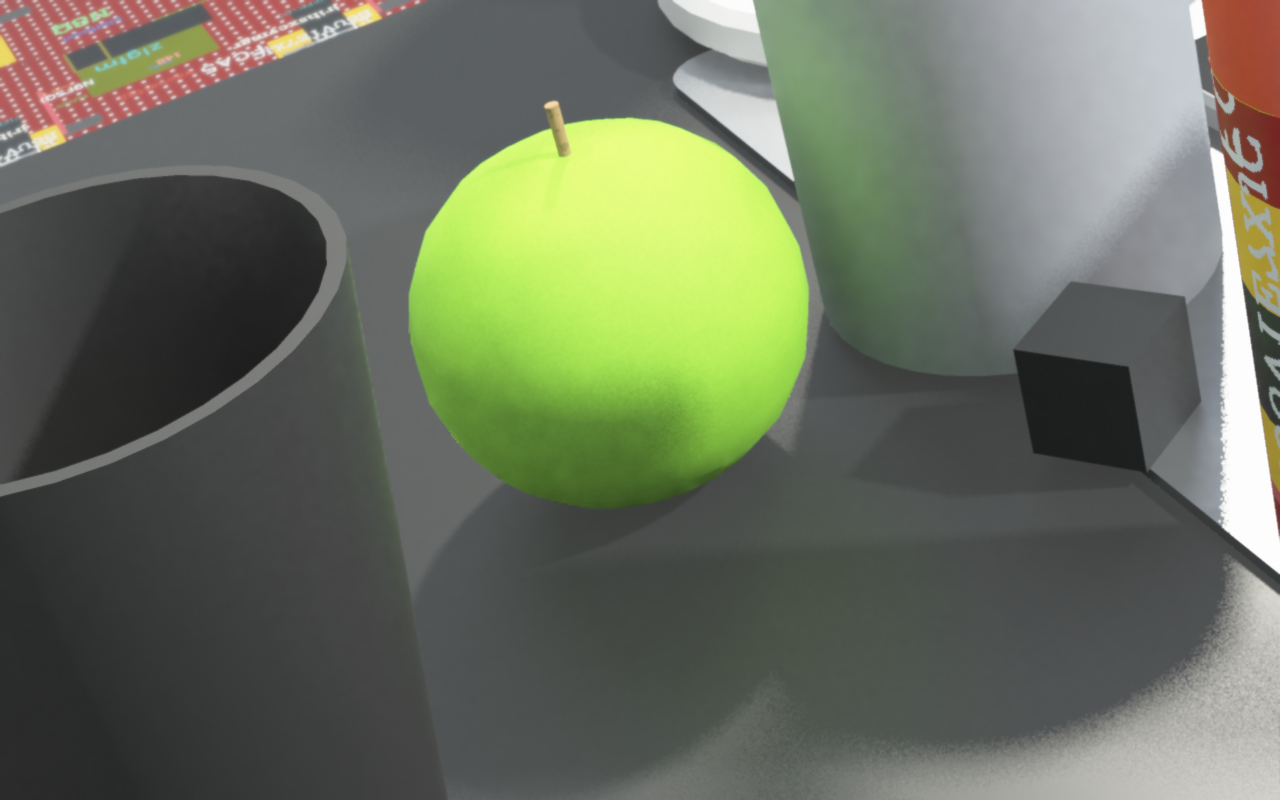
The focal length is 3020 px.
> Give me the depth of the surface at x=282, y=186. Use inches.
18.3 in
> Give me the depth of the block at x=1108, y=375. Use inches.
20.8 in
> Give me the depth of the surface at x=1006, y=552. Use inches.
20.9 in
